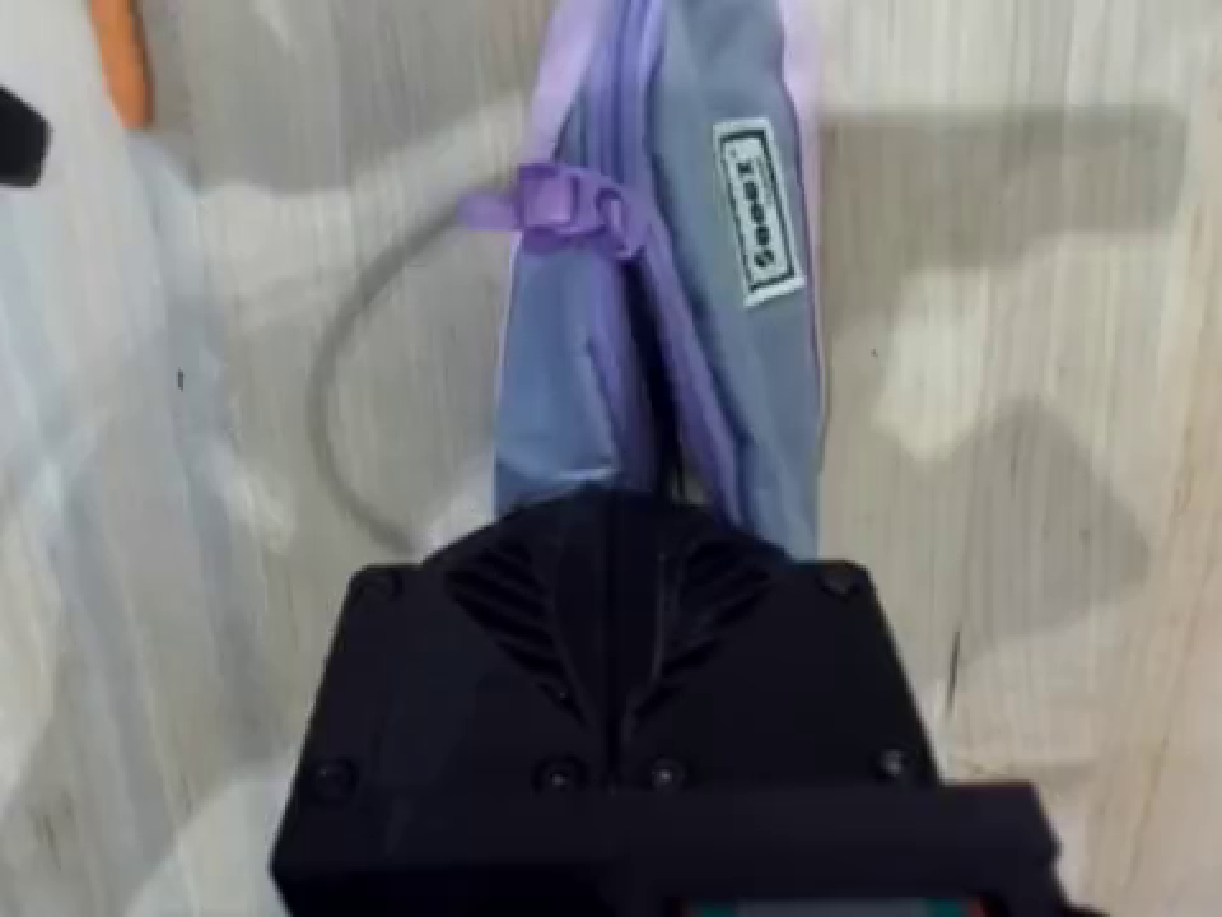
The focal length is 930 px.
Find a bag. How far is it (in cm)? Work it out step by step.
Location: (660, 355)
Opposite edges: (511, 282), (812, 276)
Apparent size = sqrt((812 - 511)^2 + (282 - 276)^2) = 301 px
Real size: about 6.5 cm
Distance from the camera = focal length * real size / apparent size = 930 * 6.5 / 301 = 20.1 cm
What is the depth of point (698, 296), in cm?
19.2
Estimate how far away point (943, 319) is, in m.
0.263
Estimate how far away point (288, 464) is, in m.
0.303
